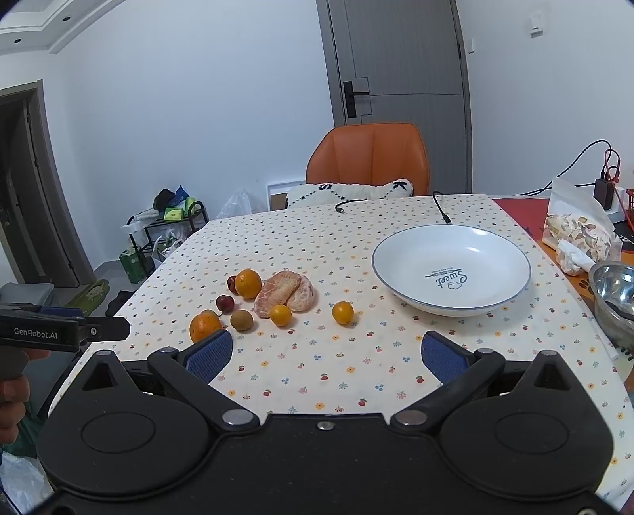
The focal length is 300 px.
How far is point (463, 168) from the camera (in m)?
1.771
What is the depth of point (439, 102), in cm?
157.4
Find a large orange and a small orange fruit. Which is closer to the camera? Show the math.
Large orange: pixel (205, 322), depth ~ 30.7 cm
Small orange fruit: pixel (247, 283), depth ~ 38.9 cm
Comparison: 30.7 < 38.9
Answer: large orange
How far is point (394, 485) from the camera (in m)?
0.038
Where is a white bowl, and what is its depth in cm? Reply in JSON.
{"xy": [450, 270], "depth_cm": 38.5}
